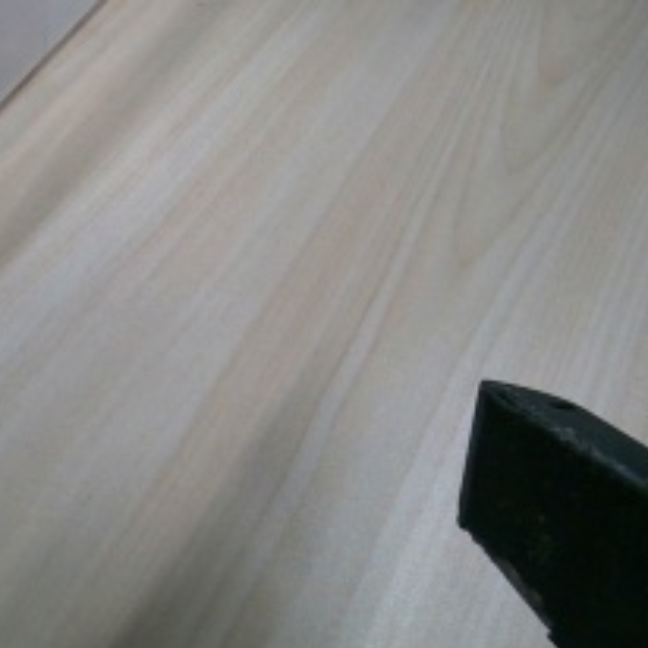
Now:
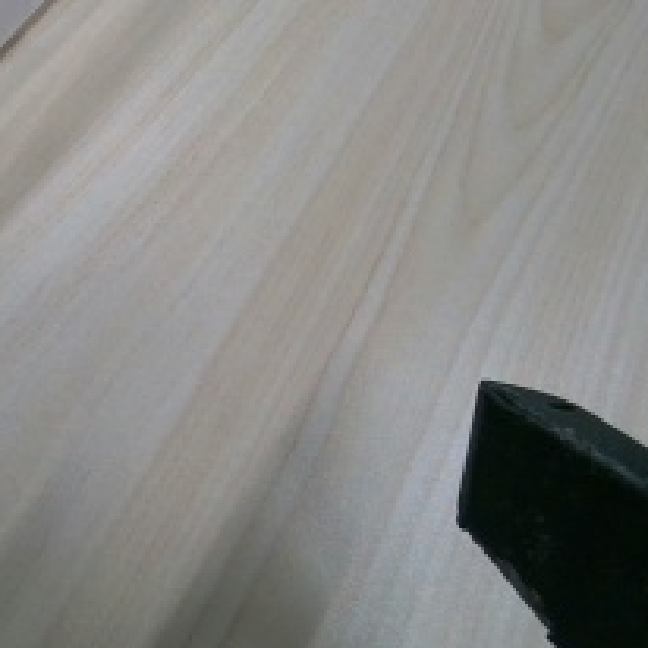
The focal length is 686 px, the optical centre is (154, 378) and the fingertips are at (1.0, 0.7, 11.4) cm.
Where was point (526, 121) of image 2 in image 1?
[520, 164]
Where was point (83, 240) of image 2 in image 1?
[90, 273]
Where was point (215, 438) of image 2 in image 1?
[211, 466]
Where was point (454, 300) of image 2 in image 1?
[444, 340]
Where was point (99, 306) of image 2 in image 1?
[104, 337]
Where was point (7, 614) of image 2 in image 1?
[9, 629]
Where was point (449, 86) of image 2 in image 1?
[446, 129]
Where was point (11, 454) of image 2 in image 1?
[16, 477]
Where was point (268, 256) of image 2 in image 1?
[267, 292]
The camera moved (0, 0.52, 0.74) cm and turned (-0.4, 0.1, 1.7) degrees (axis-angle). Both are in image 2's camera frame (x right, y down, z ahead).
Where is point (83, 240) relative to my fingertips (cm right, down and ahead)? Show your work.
Match in image 1: (90, 273)
Lens distortion: small
Corrected for the turn = (90, 273) rotated by (0.4, -0.1, -1.7) degrees = (86, 270)
Disparity in y = 270 - 240 = 30 px
Pixels from centre = 270 - 378 = -108 px
Depth = (focal length * move down - pixels from centre * move ahead) / disparity = (686 * 0.52 - (-108) * 0.74) / 30 = (356.72 - (-79.92)) / 30 = 436.64 / 30 = 14.6 cm
Right of the camera = (x - centre x) * depth / focal length = (83 - 154) * 14.6 / 686 = -1.5 cm
Down from the camera = (y - centre y) * depth / focal length = (240 - 378) * 14.6 / 686 = -2.9 cm
From the fingertips = (right, down, depth) - fingertips = (-1.5, -2.9, 14.6) - (1.0, 0.7, 11.4) = (-2.5, -3.6, 3.2) cm
Is that point where the fingertips would close? no
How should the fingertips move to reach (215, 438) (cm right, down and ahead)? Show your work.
Match in image 1: (211, 466)
Lens distortion: small
Corrected for the turn = (211, 466) rotated by (0.4, -0.1, -1.7) degrees = (212, 459)
Disparity in y = 459 - 438 = 21 px
Pixels from centre = 459 - 378 = 81 px
Depth = (focal length * move down - pixels from centre * move ahead) / disparity = (686 * 0.52 - 81 * 0.74) / 21 = (356.72 - 59.94) / 21 = 296.78 / 21 = 14.1 cm
Right of the camera = (x - centre x) * depth / focal length = (215 - 154) * 14.1 / 686 = 1.3 cm
Down from the camera = (y - centre y) * depth / focal length = (438 - 378) * 14.1 / 686 = 1.2 cm
From the fingertips = (right, down, depth) - fingertips = (1.3, 1.2, 14.1) - (1.0, 0.7, 11.4) = (0.3, 0.5, 2.7) cm
Is that point where the fingertips would close? no
